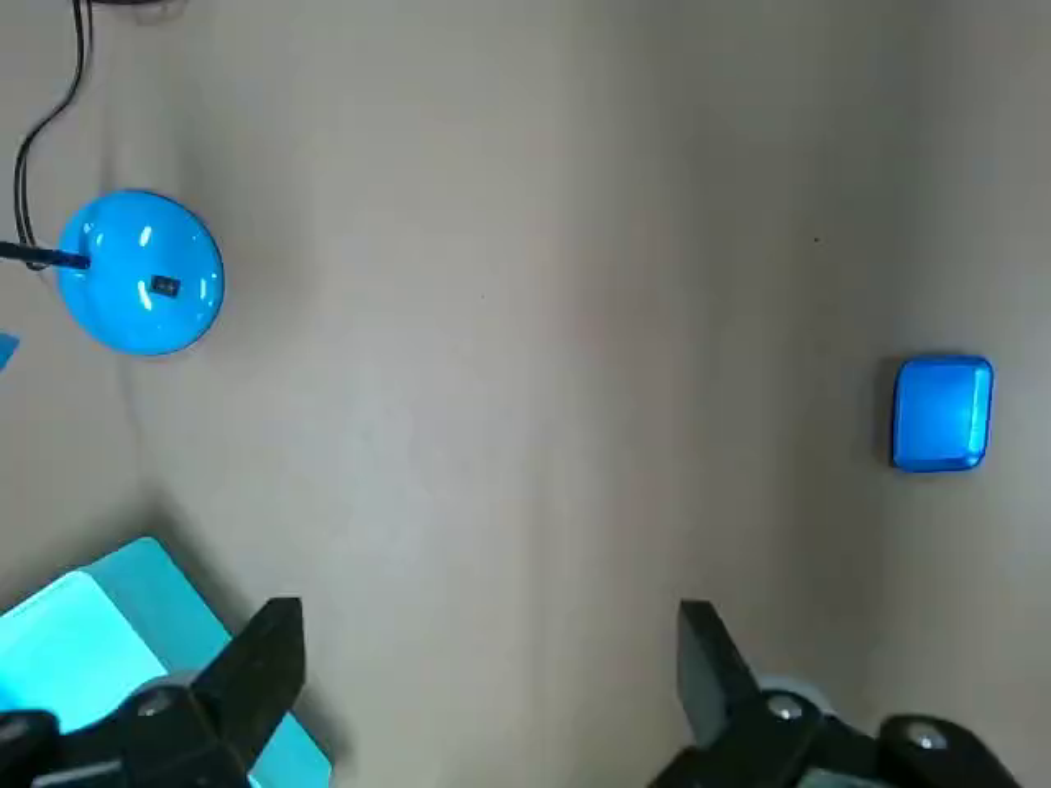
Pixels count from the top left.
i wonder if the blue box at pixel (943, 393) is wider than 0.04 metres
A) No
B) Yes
B

